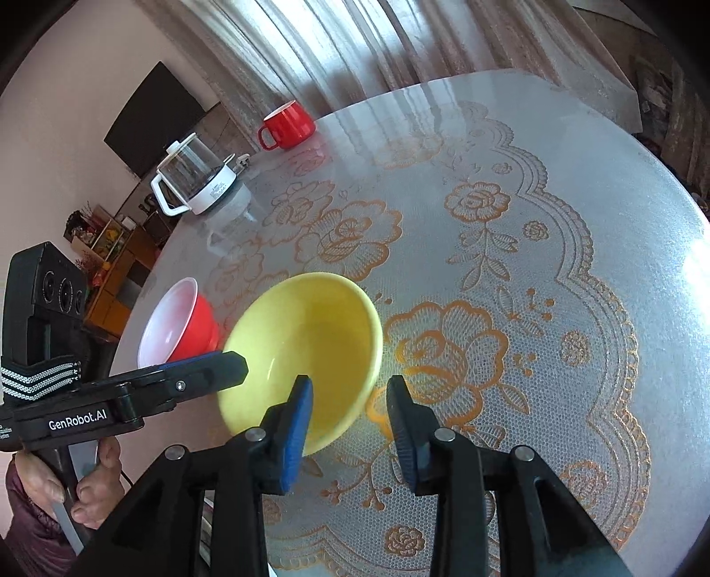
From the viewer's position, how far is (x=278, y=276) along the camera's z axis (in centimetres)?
26.8

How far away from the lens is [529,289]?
0.147 m

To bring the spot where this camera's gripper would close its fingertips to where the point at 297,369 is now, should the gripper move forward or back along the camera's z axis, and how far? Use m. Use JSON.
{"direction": "forward", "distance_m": 0.048}

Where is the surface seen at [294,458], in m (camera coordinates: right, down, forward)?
(-0.018, 0.048, 0.079)

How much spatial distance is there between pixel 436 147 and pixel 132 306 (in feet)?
10.192

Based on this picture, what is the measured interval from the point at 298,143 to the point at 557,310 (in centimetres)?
54.5

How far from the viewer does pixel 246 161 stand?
22.33 inches

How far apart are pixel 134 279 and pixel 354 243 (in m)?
3.154

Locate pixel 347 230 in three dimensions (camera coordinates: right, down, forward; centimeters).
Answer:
(-0.2, -7.7, 25.6)

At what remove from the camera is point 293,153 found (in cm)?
46.3

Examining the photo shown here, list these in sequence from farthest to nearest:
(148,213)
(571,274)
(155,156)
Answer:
1. (148,213)
2. (155,156)
3. (571,274)

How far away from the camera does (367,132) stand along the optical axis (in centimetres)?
37.3

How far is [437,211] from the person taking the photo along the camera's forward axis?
0.217 meters

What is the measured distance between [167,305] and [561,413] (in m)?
0.372

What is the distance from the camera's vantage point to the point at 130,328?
1.477ft

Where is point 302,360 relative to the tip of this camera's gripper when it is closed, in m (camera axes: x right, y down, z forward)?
(-0.032, -0.003, 0.049)

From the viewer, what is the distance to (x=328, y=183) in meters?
0.327

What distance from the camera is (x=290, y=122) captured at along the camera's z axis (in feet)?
1.455

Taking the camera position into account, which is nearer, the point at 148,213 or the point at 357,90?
the point at 357,90

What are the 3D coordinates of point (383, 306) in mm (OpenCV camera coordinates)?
(24, -3, 193)

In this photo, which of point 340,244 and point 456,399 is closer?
point 456,399

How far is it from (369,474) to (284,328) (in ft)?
0.369

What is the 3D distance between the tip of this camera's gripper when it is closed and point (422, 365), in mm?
52

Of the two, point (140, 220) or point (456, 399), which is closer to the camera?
point (456, 399)

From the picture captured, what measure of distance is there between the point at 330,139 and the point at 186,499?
1.693 feet

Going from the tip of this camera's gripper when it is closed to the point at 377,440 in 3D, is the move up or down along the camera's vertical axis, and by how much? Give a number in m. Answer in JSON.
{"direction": "down", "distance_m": 0.039}

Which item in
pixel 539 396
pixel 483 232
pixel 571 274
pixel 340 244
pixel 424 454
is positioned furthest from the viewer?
pixel 340 244
